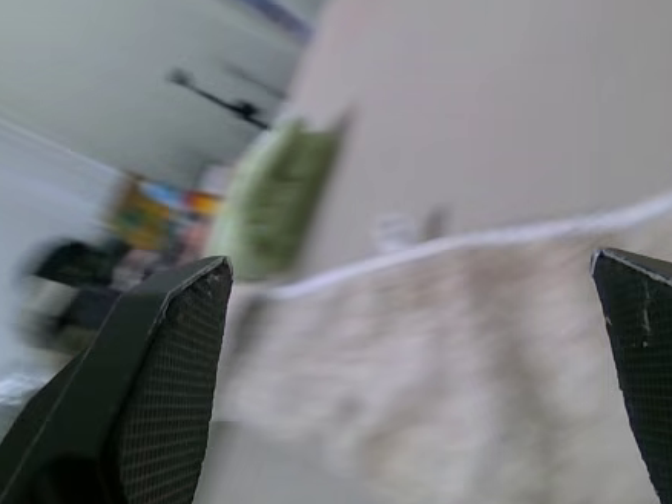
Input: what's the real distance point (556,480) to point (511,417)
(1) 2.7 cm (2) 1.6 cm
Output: 1
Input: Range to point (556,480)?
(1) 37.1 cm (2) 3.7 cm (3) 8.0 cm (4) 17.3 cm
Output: 4
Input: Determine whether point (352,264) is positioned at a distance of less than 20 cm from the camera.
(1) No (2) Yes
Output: 1
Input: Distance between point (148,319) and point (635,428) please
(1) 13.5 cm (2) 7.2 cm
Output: 2
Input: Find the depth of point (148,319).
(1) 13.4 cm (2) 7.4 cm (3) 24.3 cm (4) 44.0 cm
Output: 2
